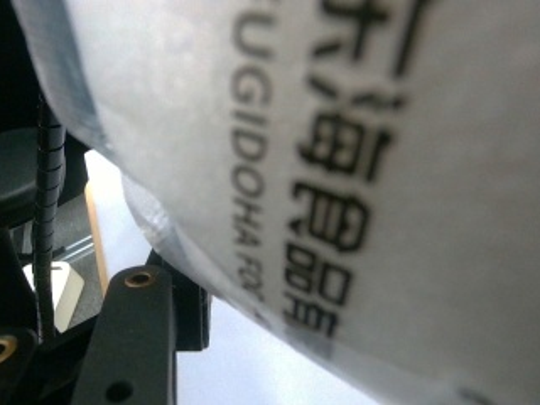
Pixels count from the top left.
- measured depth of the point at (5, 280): 243 millimetres.
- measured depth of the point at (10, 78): 239 millimetres.
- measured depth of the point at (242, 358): 193 millimetres.
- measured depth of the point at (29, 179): 199 millimetres.
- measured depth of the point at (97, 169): 332 millimetres.
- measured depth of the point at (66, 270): 1034 millimetres.
